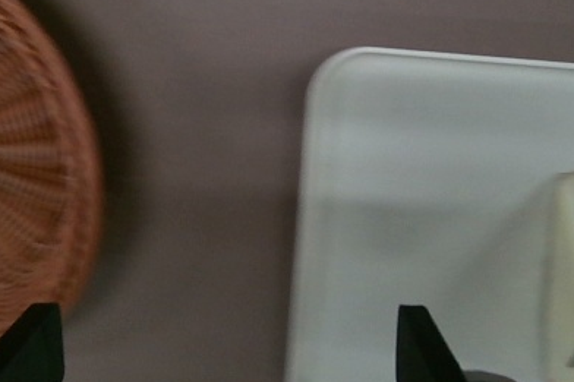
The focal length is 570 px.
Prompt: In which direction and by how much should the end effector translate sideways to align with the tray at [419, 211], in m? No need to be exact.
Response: right: 0.10 meters

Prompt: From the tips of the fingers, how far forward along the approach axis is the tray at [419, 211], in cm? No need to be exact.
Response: 19 centimeters

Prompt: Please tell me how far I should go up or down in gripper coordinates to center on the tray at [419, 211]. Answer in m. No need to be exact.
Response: down: 0.03 meters

